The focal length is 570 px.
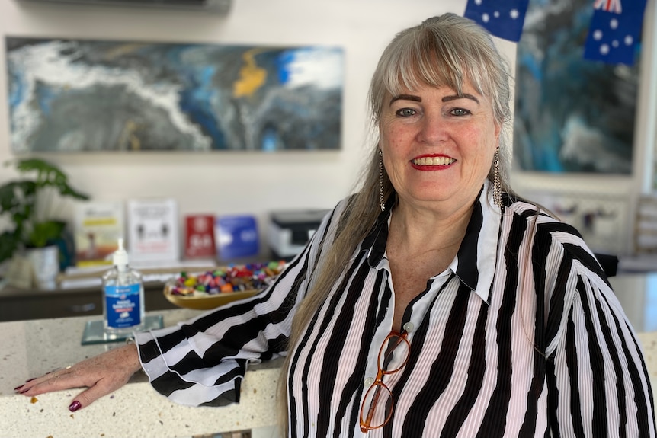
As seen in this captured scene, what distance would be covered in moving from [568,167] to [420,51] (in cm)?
356

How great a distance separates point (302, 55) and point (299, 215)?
948 mm

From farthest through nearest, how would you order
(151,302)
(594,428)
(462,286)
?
(151,302)
(462,286)
(594,428)

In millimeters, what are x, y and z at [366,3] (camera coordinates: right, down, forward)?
(235, -1315, 3455)

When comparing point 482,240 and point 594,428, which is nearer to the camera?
point 594,428

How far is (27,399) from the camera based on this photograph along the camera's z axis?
3.55ft

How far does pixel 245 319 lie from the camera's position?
4.26 feet

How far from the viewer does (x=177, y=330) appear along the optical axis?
49.8 inches

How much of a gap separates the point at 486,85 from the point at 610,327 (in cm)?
49

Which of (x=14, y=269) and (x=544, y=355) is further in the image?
(x=14, y=269)

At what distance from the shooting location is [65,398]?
1106 mm

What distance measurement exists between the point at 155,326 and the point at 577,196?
3.64m

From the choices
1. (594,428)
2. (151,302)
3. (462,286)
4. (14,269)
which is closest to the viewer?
(594,428)

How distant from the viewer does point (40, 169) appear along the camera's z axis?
114 inches

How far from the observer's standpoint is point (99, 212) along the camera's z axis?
3182 mm

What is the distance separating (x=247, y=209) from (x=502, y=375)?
8.70 ft

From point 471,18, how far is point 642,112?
3.03m

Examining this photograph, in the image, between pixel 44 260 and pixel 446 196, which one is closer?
pixel 446 196

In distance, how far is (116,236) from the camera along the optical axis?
3.21 meters

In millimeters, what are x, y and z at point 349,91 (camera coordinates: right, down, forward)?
(130, -788, 3506)

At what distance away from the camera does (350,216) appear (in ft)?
4.41

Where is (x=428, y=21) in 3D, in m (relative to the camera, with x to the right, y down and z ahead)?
(0.20, -0.40, 1.14)

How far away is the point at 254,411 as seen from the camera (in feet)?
4.03
